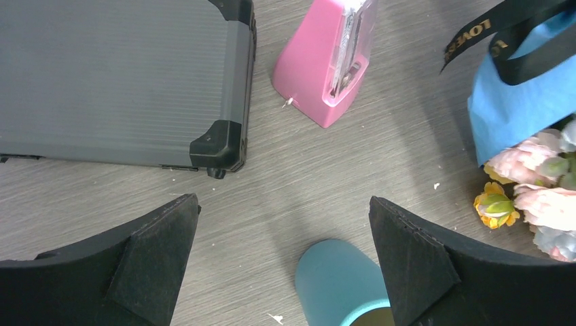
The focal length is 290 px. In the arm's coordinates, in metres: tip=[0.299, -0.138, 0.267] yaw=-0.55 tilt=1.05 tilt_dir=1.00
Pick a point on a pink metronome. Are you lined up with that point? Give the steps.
Pink metronome: at (325, 56)
Spot straight below the gripper: (279, 210)
Gap right in the image ~ 0.044 m
Gap up in the image ~ 0.145 m
Image right, in the arm's axes = (cos(yaw), sin(yaw)) = (cos(-0.55), sin(-0.55)) = (0.853, -0.523)
Image up, in the arm's axes = (-sin(yaw), cos(yaw)) = (0.523, 0.853)
Move = gap right * image right + gap up * image up = 0.044 * (0.853, -0.523) + 0.145 * (0.523, 0.853) = (0.113, 0.101) m
New position = tip + move = (0.299, -0.138) + (0.113, 0.101) = (0.412, -0.037) m
Distance to move = sqrt(0.113**2 + 0.101**2) = 0.152 m
Lined up (within 0.02 m)? 0.152 >= 0.02, so no
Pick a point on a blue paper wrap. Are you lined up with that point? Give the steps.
Blue paper wrap: at (513, 111)
Spot straight below the gripper: (279, 210)
Gap right in the image ~ 0.229 m
Gap up in the image ~ 0.092 m
Image right, in the arm's axes = (cos(yaw), sin(yaw)) = (cos(-0.55), sin(-0.55)) = (0.853, -0.523)
Image up, in the arm's axes = (-sin(yaw), cos(yaw)) = (0.523, 0.853)
Move = gap right * image right + gap up * image up = 0.229 * (0.853, -0.523) + 0.092 * (0.523, 0.853) = (0.243, -0.041) m
New position = tip + move = (0.299, -0.138) + (0.243, -0.041) = (0.542, -0.179) m
Distance to move = sqrt(0.243**2 + (-0.041)**2) = 0.246 m
Lined up (within 0.02 m)? 0.246 >= 0.02, so no
